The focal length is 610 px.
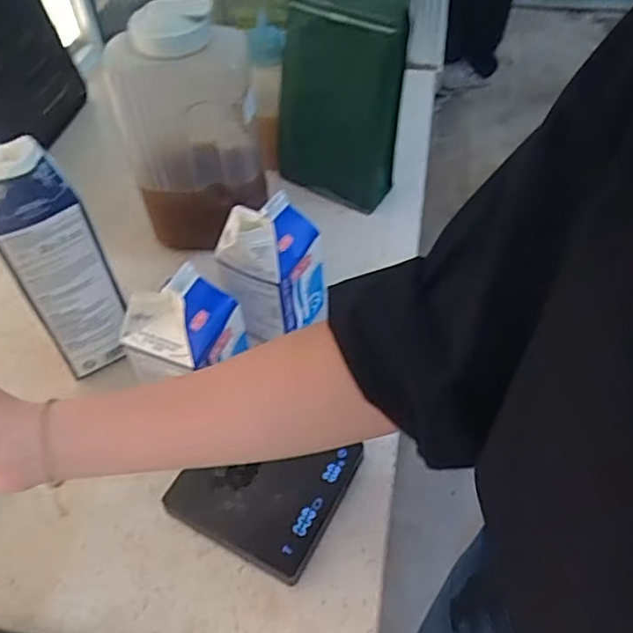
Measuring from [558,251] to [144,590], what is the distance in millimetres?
389

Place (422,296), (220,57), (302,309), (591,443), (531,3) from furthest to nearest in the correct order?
(531,3) → (302,309) → (220,57) → (422,296) → (591,443)

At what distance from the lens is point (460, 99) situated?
194.4 centimetres

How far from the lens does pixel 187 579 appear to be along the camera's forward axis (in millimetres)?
471

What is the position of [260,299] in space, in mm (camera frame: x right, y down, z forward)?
(-51, -15, 549)

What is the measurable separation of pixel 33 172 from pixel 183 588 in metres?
0.321

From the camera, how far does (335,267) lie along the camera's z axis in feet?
2.182

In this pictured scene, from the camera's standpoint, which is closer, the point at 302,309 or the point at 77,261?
the point at 77,261

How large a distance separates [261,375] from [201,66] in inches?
11.55

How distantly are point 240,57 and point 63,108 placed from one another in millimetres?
399

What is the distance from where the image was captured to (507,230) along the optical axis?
275 mm

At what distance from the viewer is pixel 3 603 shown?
0.461 m

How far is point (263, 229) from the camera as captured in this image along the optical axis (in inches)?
19.65

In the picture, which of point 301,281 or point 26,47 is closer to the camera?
point 301,281

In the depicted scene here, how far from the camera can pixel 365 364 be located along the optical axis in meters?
0.348

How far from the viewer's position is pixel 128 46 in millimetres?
508

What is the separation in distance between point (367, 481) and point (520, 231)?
0.295m

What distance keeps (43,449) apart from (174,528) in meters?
0.188

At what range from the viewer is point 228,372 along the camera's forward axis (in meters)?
0.360

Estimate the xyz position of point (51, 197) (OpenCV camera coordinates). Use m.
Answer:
(-0.191, -0.086, 0.438)

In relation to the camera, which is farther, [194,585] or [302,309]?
[302,309]

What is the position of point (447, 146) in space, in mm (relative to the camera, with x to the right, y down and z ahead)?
(377, -489, 1731)

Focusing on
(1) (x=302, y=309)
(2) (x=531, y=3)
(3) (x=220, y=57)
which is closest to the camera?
(3) (x=220, y=57)
